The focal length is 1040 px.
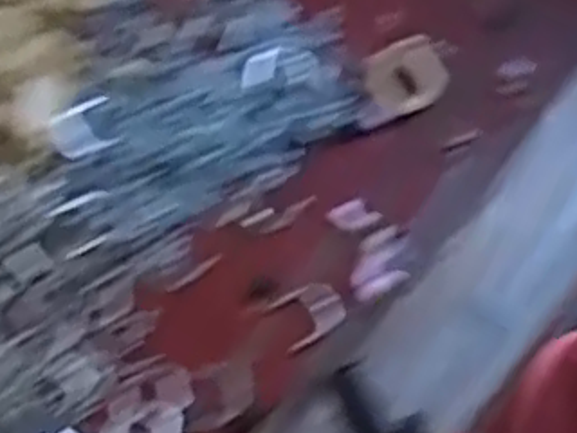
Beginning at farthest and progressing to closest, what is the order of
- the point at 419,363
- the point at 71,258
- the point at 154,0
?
the point at 154,0, the point at 71,258, the point at 419,363

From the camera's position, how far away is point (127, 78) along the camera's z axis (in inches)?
14.85

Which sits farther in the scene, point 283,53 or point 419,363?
point 283,53

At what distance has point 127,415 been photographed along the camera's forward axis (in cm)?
33.5

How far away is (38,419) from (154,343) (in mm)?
42

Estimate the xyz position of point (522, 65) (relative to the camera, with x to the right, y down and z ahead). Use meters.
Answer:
(0.084, -0.054, 0.372)

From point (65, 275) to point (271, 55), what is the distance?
4.21 inches

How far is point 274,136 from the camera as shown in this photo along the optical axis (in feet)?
1.202

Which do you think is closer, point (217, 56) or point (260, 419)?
point (260, 419)

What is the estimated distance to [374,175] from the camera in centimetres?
35.9

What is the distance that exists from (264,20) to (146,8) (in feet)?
0.146

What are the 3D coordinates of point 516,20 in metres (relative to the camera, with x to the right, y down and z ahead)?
(0.084, -0.072, 0.378)

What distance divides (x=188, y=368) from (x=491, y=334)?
9.7 centimetres

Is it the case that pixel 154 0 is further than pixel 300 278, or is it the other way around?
pixel 154 0

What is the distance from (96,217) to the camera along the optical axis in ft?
1.187

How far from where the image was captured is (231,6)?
0.392 metres

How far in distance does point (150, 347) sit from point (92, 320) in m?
0.022

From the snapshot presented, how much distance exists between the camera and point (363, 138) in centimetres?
36.5

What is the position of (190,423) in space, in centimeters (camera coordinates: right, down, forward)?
(-3.1, 6.5, 33.2)

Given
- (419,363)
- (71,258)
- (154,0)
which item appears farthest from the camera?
(154,0)

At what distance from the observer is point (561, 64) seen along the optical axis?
371 millimetres

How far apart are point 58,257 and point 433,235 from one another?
12.7 cm

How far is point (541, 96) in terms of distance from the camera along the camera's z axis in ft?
1.206
